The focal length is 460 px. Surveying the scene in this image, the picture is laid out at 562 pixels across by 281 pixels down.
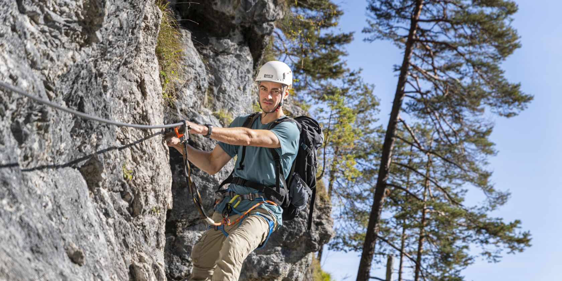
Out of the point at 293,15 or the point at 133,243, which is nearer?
the point at 133,243

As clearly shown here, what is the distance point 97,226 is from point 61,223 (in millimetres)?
549

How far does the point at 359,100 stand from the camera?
65.7 feet

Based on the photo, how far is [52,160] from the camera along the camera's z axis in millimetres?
3262

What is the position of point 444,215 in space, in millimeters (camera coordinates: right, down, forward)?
(5382, 2462, 15055)

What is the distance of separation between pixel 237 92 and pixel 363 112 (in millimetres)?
12715

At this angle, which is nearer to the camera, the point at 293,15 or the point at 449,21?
the point at 293,15

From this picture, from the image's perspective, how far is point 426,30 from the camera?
1532 cm

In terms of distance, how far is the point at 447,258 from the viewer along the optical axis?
1534cm

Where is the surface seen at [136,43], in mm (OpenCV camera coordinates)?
(-1393, -940, 4422)

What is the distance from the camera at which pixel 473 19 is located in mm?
14328

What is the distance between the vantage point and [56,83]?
327 centimetres

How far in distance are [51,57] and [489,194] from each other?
17207 millimetres

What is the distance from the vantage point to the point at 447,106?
15188mm

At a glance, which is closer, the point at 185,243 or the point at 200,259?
the point at 200,259

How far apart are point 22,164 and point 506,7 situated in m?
15.1

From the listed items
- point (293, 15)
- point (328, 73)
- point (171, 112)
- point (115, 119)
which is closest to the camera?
point (115, 119)

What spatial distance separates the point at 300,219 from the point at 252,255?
4.24 ft

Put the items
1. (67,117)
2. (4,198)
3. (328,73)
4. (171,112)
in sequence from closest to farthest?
1. (4,198)
2. (67,117)
3. (171,112)
4. (328,73)

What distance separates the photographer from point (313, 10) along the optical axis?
1464cm

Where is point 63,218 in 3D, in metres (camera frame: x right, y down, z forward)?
(-1.52, 0.54, 3.20)

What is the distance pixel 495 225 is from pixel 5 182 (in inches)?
586

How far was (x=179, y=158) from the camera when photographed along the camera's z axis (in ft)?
24.3
